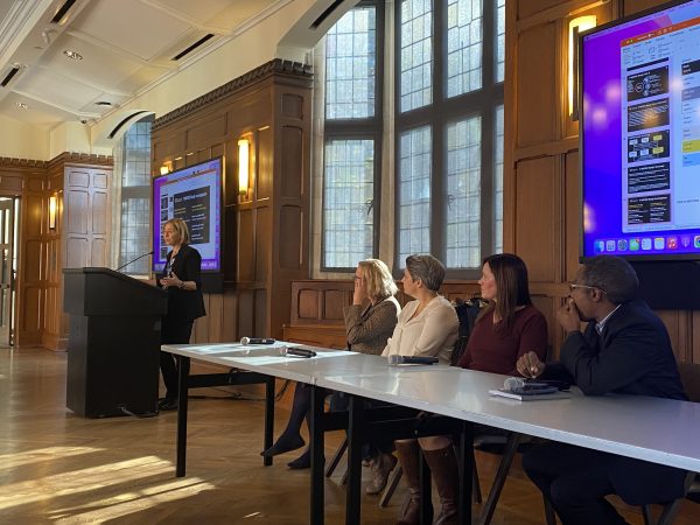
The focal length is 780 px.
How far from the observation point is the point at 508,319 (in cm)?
312

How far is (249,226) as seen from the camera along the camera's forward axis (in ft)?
22.7

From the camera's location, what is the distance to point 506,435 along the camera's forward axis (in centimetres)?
288

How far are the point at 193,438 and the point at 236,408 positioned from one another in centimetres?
116

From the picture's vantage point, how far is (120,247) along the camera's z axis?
37.6 ft

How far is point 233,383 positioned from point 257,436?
3.53 ft

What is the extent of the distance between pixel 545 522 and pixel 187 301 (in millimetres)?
3514

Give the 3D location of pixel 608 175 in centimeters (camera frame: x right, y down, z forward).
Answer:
(107, -36, 321)

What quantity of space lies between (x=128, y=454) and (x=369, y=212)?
132 inches

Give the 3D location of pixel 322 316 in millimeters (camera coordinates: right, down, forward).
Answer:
(-221, 437, 6250)

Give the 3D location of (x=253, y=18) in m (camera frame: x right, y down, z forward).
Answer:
(-0.83, -2.11, 6.69)

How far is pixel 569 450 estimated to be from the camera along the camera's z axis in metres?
2.41

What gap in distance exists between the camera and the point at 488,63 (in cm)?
594

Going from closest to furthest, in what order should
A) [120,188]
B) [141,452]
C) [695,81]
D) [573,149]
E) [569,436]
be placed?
[569,436] → [695,81] → [573,149] → [141,452] → [120,188]

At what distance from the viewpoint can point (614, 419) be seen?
1823 mm

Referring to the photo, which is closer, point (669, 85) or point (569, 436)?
point (569, 436)

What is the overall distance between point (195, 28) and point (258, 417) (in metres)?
3.57

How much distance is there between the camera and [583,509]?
213 cm

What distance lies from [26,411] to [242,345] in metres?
2.75

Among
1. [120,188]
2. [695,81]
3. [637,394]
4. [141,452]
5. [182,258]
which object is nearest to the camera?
[637,394]

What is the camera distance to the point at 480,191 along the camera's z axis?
5980mm

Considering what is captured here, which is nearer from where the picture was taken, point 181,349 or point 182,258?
point 181,349

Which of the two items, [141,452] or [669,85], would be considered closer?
[669,85]
